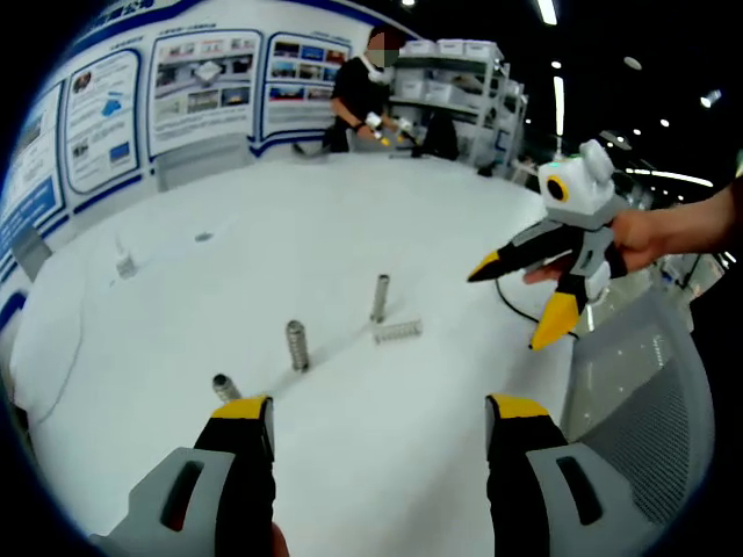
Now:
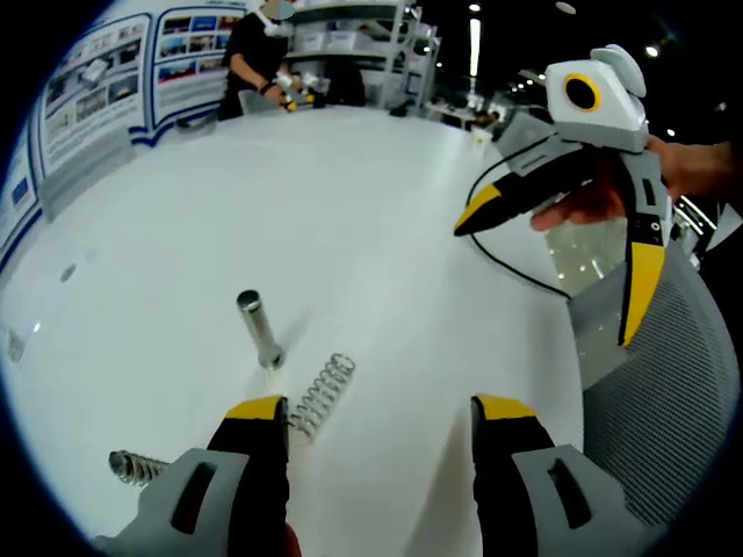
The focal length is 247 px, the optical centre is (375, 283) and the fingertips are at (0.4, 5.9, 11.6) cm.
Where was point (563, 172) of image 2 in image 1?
[547, 244]
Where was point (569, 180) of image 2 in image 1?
[551, 250]
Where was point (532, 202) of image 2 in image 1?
[522, 264]
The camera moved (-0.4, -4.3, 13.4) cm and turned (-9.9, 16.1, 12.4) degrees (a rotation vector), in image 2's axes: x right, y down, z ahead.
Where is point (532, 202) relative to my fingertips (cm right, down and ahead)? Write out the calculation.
In image 1: (522, 264)
Lens distortion: too large to triangulate
Depth by eye: about 14.9 cm
Right of the camera: about 11.6 cm
Down from the camera: about -6.0 cm
From the fingertips = (right, down, depth) - fingertips = (11.6, -6.0, 14.9) - (0.4, 5.9, 11.6) = (11.2, -11.9, 3.3) cm
Is that point where the fingertips would close? no
